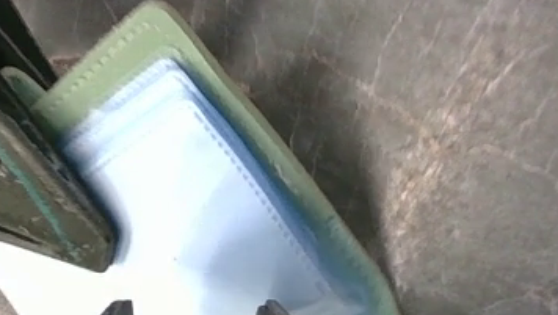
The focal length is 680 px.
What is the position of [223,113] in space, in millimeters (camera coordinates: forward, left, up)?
(140, 12, 9)

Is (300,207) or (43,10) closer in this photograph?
(300,207)

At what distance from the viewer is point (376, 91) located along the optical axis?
0.156 m

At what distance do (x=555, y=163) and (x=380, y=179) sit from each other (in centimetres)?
3.6

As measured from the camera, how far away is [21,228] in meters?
0.160

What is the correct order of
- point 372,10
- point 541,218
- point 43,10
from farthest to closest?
point 43,10
point 372,10
point 541,218

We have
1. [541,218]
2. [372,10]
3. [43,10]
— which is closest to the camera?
[541,218]

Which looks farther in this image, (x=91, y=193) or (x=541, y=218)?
(x=91, y=193)

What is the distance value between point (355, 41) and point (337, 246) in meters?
0.046

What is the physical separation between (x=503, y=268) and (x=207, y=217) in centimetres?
6.3

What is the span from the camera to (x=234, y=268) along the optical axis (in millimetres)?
155

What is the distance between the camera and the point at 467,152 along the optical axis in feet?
0.474

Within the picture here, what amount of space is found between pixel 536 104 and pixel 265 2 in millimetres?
69

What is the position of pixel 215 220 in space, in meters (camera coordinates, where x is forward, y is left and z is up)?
(0.152, 0.015, -0.014)

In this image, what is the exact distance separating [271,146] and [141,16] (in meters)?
0.037

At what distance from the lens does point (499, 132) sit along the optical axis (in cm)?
14.1

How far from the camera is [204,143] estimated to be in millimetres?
143

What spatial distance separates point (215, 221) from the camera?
0.152 metres

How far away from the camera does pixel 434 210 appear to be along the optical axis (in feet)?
0.484

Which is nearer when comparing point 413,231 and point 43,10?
point 413,231

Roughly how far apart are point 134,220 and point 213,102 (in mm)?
39

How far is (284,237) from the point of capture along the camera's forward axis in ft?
0.485

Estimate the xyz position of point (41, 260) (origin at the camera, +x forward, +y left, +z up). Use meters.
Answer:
(0.176, 0.064, -0.028)
